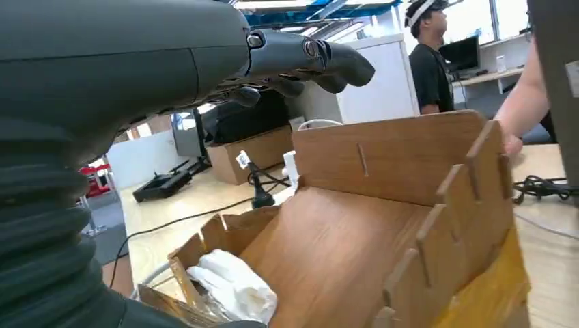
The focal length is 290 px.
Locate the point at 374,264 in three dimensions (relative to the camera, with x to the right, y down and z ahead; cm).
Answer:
(5.7, 7.0, 20.7)

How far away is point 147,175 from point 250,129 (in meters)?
1.035

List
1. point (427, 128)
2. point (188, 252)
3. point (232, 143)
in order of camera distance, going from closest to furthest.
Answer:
point (427, 128), point (188, 252), point (232, 143)

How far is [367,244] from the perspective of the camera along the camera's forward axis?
224mm

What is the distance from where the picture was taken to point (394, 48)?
0.611 m

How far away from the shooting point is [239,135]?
87.6 cm

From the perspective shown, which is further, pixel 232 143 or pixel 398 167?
pixel 232 143

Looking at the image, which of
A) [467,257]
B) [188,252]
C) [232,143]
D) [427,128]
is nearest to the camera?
[467,257]

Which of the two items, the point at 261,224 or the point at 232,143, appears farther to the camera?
the point at 232,143

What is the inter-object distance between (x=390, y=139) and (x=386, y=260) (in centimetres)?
8.8

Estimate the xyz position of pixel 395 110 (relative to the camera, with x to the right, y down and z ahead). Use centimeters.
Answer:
(21.5, -11.7, 61.9)

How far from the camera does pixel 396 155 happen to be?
0.735 feet

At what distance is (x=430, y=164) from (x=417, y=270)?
102mm

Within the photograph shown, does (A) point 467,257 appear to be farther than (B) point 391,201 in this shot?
No

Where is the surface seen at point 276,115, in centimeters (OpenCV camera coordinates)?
(-5.5, -15.7, 92.7)

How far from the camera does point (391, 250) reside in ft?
0.684

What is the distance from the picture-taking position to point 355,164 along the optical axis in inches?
10.34

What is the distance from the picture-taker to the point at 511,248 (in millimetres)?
161

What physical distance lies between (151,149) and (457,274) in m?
1.751

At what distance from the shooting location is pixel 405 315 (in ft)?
0.393

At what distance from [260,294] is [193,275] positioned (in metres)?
0.064

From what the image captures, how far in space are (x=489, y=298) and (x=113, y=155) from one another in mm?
1786

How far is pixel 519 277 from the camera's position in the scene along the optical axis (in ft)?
0.540
